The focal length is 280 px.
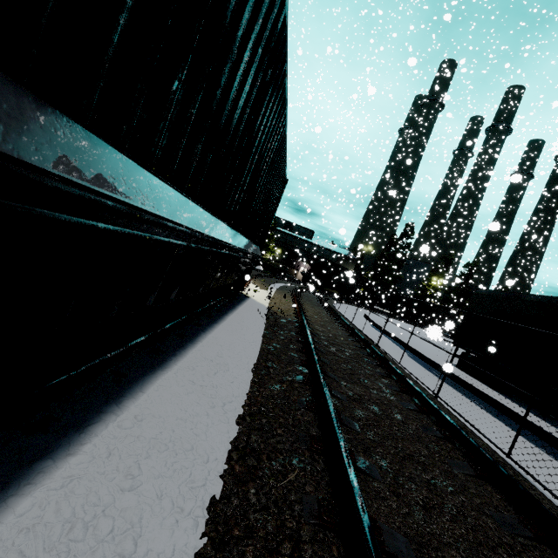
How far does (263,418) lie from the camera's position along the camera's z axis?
2797 mm

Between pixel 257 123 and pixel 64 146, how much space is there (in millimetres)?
3046

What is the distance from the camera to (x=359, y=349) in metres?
8.01

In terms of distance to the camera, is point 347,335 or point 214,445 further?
point 347,335

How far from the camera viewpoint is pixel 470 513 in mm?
2502

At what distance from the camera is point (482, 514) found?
8.38 ft

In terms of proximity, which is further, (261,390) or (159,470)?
(261,390)

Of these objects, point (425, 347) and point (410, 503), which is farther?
point (425, 347)

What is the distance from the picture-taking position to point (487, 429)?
562 cm

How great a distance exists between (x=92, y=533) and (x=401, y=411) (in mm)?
4232

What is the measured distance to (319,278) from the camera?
3734cm

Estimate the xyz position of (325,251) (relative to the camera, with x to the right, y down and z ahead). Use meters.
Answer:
(9.15, -5.39, 54.72)

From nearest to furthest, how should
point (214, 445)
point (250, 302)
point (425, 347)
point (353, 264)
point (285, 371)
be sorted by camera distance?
point (214, 445) < point (285, 371) < point (250, 302) < point (425, 347) < point (353, 264)

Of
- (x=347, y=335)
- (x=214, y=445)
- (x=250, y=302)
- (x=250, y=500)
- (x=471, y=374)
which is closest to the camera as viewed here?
(x=250, y=500)

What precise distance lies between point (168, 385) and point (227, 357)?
1.32m

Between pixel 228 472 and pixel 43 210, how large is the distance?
2.00m

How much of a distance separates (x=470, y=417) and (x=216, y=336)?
5.79 meters

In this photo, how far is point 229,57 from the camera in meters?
2.18

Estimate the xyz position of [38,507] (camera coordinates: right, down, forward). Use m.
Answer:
(-1.08, 1.03, 1.26)

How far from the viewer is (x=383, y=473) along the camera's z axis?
102 inches

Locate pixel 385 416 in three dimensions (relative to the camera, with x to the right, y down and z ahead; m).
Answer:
(1.51, 1.95, 3.96)

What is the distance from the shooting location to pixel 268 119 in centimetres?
407

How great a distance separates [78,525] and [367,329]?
1536cm
